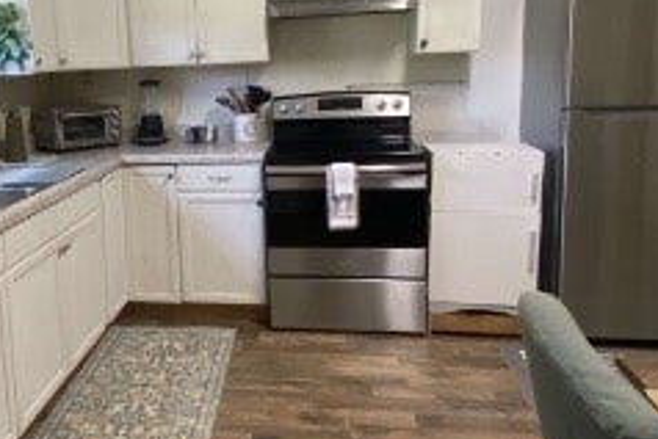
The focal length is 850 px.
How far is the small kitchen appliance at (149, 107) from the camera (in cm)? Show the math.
Edge pixels: (145, 78), (151, 146)
Physical size ≈ 37.4 cm
Apparent size = √((151 - 145)² + (146 - 78)²) = 68 px
Depth = focal length · physical size / apparent size = 850 · 37.4 / 68 = 467.5 cm
